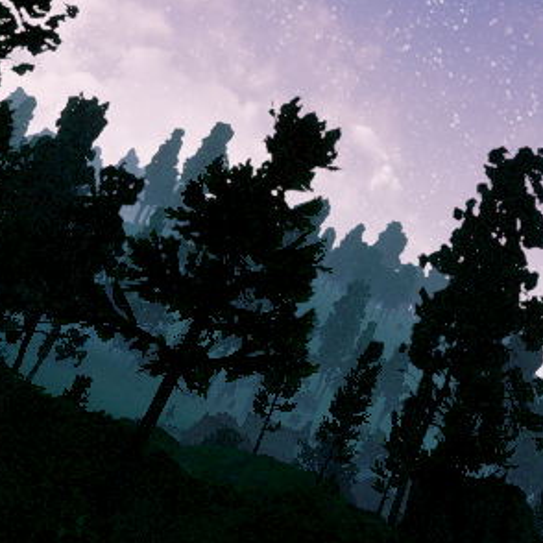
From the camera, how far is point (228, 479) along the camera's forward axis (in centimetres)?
6964

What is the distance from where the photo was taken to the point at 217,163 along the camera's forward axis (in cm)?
1758

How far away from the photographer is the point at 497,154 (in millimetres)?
57620

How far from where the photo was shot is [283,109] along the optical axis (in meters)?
17.2

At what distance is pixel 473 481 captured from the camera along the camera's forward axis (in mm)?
19762

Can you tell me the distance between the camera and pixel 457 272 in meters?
54.9

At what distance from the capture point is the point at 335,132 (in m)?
16.3

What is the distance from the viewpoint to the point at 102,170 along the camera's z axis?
178 ft

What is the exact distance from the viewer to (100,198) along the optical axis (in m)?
53.9
